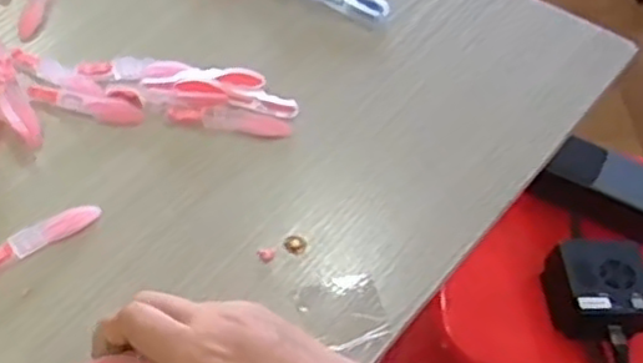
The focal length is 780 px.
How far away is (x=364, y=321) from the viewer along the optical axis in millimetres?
422

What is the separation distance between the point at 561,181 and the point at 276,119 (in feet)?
1.32

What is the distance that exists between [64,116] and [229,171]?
113 millimetres

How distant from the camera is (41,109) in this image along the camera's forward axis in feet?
1.58

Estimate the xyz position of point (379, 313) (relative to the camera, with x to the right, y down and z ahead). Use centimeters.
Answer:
(3.0, 7.2, 42.5)

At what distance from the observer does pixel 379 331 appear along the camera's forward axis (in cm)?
41.8

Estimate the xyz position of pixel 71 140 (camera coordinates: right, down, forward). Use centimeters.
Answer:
(-15.5, -2.6, 46.8)

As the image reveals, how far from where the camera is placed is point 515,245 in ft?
2.69

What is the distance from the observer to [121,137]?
1.563 ft

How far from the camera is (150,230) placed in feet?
1.46

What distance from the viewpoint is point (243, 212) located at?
1.498 feet

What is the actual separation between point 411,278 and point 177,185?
0.482 ft

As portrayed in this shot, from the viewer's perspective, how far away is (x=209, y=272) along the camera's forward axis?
43.3 cm

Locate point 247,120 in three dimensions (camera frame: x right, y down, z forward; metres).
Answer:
(-0.048, -0.038, 0.489)

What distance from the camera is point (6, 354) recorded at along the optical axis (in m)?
0.38
